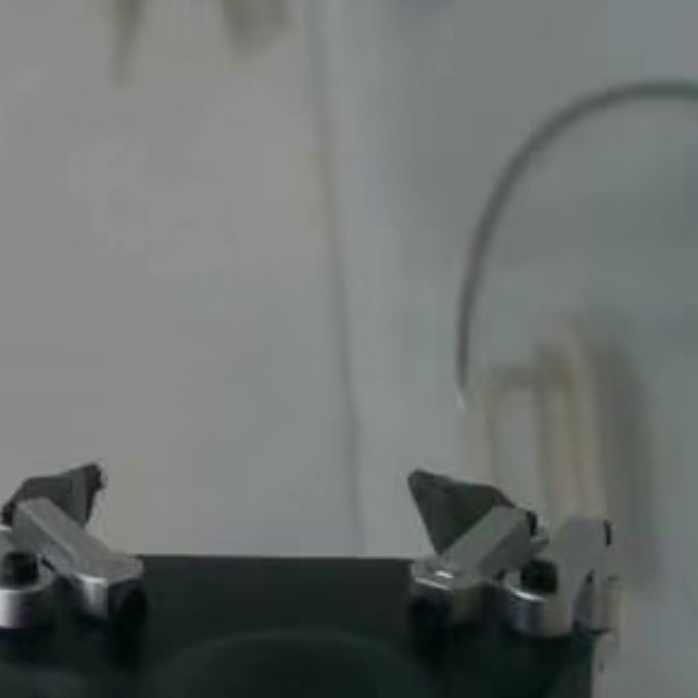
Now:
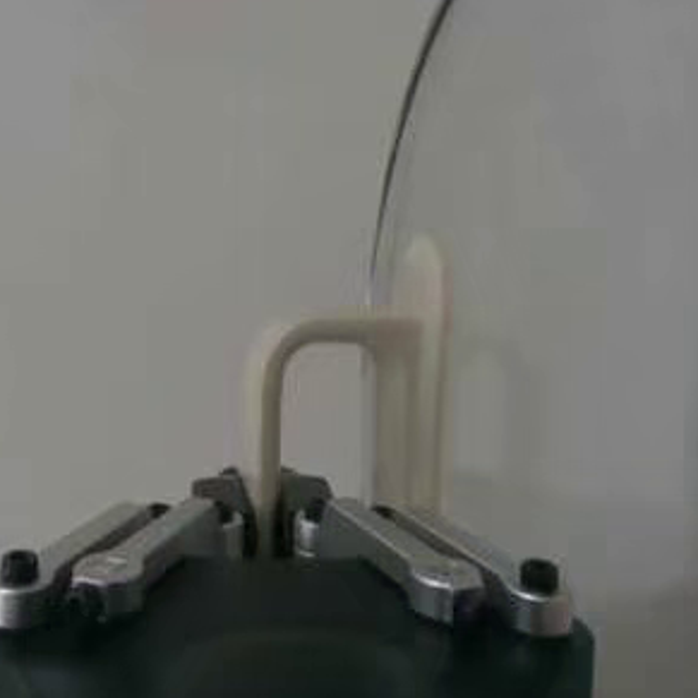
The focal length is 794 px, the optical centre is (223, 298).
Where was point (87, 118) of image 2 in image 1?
out of view
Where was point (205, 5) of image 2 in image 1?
out of view
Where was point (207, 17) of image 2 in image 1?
out of view
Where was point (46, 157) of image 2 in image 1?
out of view
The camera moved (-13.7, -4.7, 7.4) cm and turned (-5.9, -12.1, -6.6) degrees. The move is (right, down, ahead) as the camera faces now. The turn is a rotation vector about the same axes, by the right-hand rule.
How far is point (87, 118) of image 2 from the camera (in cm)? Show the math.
In image 1: out of view, so can't triangulate
Estimated depth ~ 57.5 cm
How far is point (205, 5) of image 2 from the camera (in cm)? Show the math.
In image 1: out of view, so can't triangulate
Estimated depth ~ 55.7 cm
